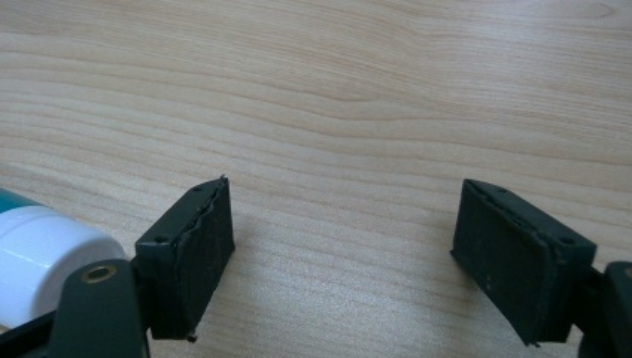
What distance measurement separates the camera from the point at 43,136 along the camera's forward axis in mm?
126

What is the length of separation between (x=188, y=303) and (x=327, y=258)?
48 millimetres

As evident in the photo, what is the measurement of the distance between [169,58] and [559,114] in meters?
0.17

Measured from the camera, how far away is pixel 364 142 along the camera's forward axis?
0.12 metres

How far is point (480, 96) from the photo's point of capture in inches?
5.40

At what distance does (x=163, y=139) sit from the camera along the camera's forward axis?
0.12 metres

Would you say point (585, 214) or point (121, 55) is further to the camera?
point (121, 55)

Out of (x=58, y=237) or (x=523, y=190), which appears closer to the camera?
(x=58, y=237)

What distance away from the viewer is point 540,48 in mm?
152

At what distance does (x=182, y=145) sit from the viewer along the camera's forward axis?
12.4cm

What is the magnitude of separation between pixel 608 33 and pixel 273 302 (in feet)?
0.65

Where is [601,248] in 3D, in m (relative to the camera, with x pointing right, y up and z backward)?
(0.094, -0.023, -0.106)

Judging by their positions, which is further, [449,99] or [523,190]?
[449,99]

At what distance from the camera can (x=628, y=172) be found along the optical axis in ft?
0.39

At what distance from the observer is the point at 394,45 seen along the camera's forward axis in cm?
15.3

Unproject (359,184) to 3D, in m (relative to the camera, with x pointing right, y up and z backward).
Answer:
(0.016, -0.002, -0.116)

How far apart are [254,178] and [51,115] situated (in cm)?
9.1
